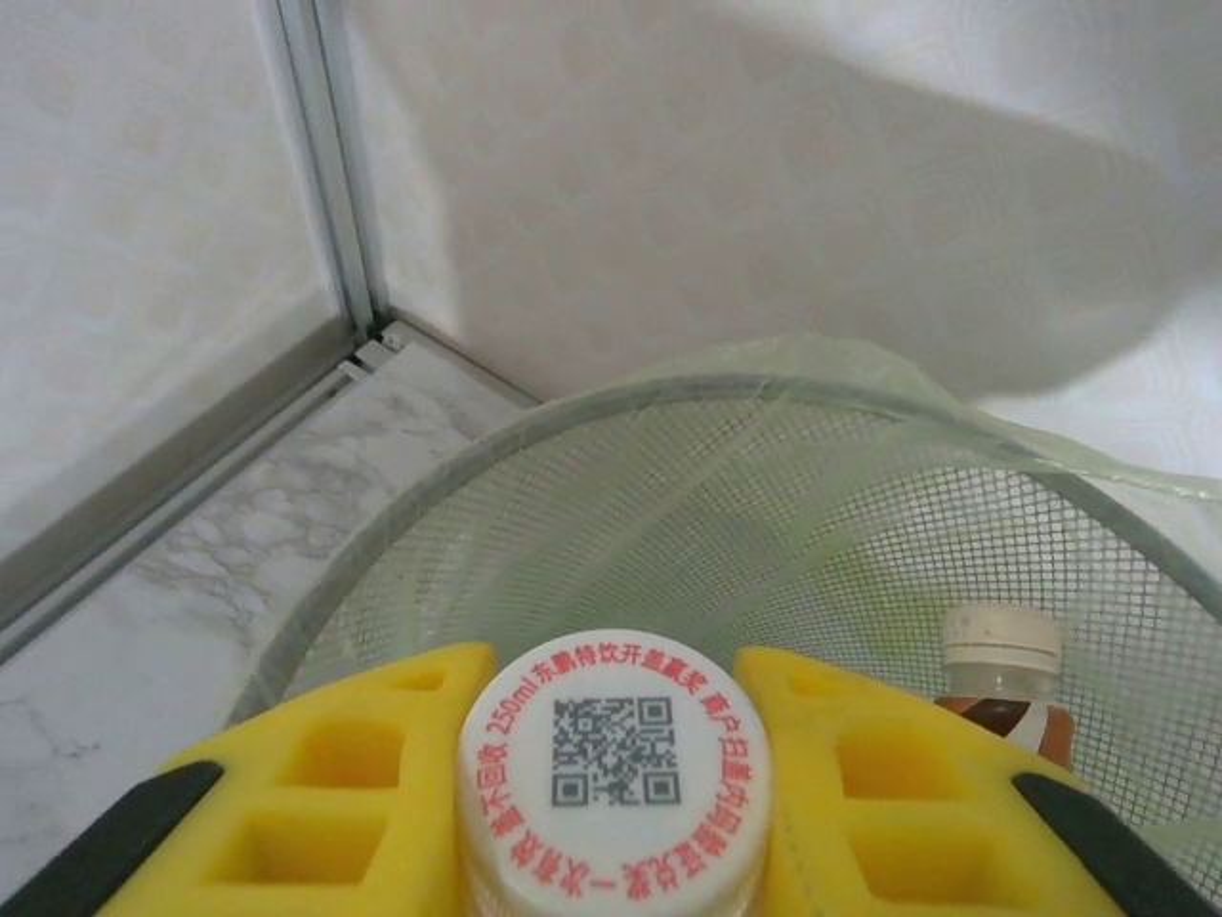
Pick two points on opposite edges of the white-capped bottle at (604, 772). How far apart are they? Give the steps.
Real span ≈ 2.7 cm
Edges: (459, 772), (768, 772)
Span in pixels = 768 − 459 = 309 px
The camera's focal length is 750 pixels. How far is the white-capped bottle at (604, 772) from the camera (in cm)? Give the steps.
Distance from the camera = focal length × real span / span in pixels = 750 × 2.7 / 309 = 6.6 cm
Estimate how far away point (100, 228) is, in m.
0.410
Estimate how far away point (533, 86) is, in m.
0.386
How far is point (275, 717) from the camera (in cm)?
7.2
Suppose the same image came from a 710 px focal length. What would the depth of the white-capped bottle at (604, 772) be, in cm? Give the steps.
Distance from the camera = focal length × real span / span in pixels = 710 × 2.7 / 309 = 6.2 cm
